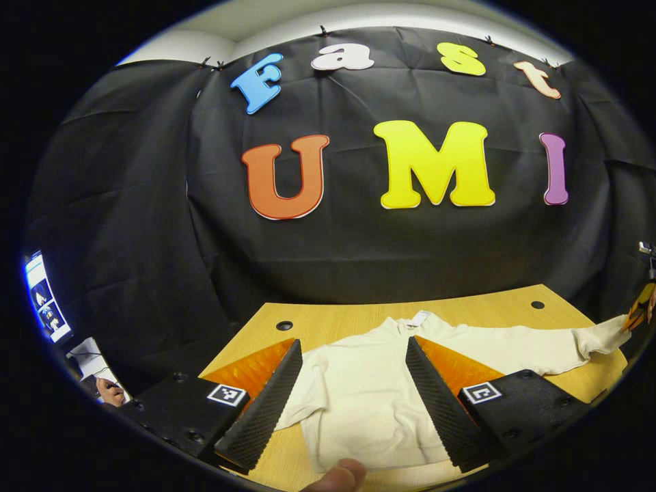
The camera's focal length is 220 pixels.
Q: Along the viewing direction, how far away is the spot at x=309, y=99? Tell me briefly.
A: Seen from the camera, the spot at x=309, y=99 lies at a depth of 23.0 in.
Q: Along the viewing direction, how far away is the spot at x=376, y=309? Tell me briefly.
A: Seen from the camera, the spot at x=376, y=309 lies at a depth of 25.3 in.
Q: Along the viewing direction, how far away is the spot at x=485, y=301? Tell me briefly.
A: Seen from the camera, the spot at x=485, y=301 lies at a depth of 21.5 in.
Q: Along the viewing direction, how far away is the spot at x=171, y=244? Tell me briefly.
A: Seen from the camera, the spot at x=171, y=244 lies at a depth of 26.5 in.
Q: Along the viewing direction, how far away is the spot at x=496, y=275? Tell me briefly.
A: Seen from the camera, the spot at x=496, y=275 lies at a depth of 21.8 in.
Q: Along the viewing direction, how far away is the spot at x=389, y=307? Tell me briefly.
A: Seen from the camera, the spot at x=389, y=307 lies at a depth of 25.2 in.
